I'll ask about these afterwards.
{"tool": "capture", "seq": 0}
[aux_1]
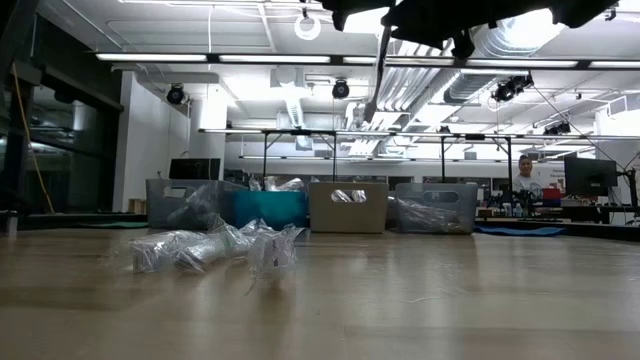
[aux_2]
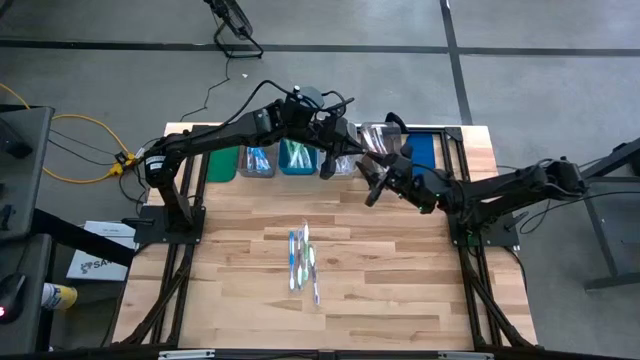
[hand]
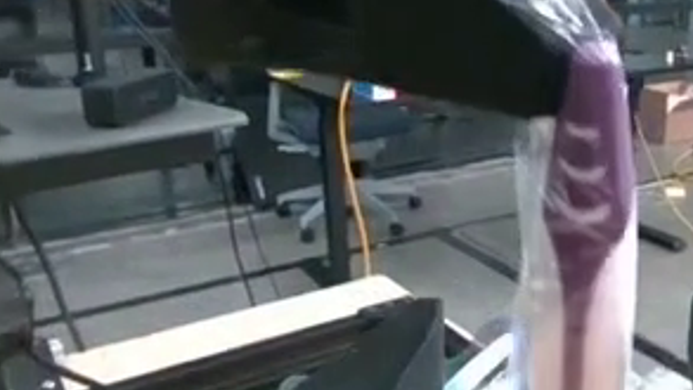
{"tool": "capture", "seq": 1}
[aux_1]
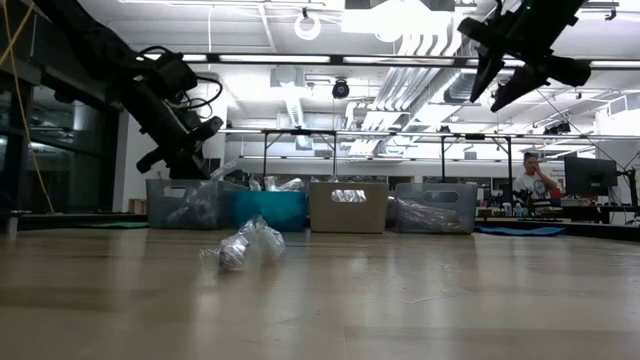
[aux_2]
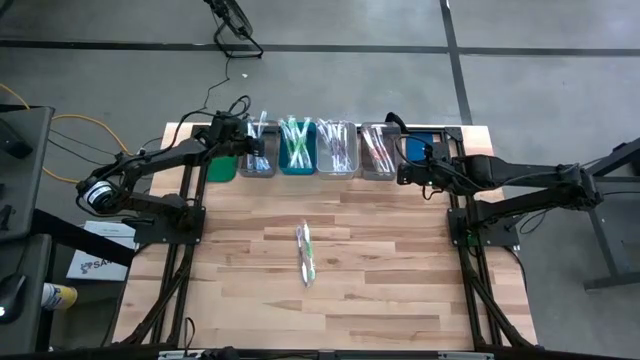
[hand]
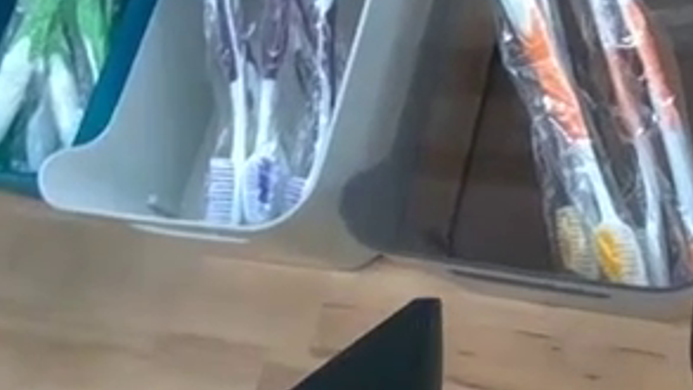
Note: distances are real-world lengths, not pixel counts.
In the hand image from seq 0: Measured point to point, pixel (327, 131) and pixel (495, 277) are 3.2 feet apart.
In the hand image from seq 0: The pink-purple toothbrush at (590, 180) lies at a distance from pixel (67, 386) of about 2.2 feet.
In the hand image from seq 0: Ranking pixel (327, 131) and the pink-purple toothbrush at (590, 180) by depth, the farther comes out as pixel (327, 131).
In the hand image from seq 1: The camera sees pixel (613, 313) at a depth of 1.0 feet.
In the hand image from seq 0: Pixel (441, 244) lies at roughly 11.2 feet from the camera.
